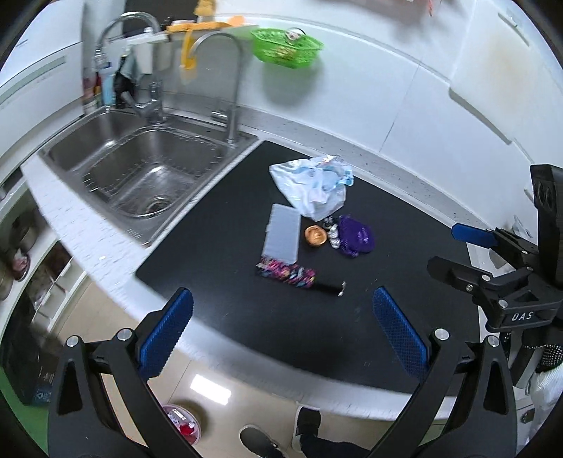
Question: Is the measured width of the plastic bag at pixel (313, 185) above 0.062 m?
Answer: yes

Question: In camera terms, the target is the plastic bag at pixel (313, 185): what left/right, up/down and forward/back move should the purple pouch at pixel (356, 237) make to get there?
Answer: left: 0.076 m / up: 0.092 m / forward: 0.005 m

